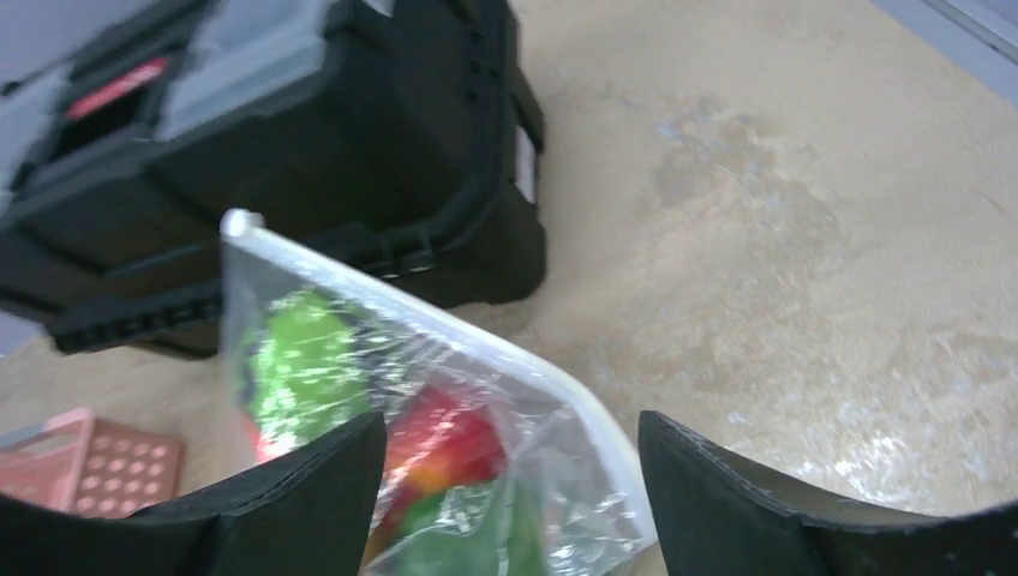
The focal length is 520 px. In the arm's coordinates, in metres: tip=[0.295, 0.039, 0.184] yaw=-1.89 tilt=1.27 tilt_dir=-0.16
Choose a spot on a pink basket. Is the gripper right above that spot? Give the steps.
Pink basket: at (87, 467)
Spot straight below the gripper: (659, 495)
Error right in the image ≈ -0.405 m
Error up in the image ≈ 0.035 m
Image right, in the arm's axes = (cos(yaw), sin(yaw)) = (cos(-1.89), sin(-1.89)) = (-0.314, -0.949)
Image up, in the arm's axes = (-sin(yaw), cos(yaw)) = (0.949, -0.314)
Move = error right · image right + error up · image up = -0.405 · (-0.314, -0.949) + 0.035 · (0.949, -0.314) = (0.160, 0.373) m
New position = tip + move = (0.295, 0.039) + (0.160, 0.373) = (0.455, 0.412) m
Distance to move = √(0.160² + 0.373²) = 0.406 m
Lined up (within 0.02 m)? 0.406 ≥ 0.02, so no
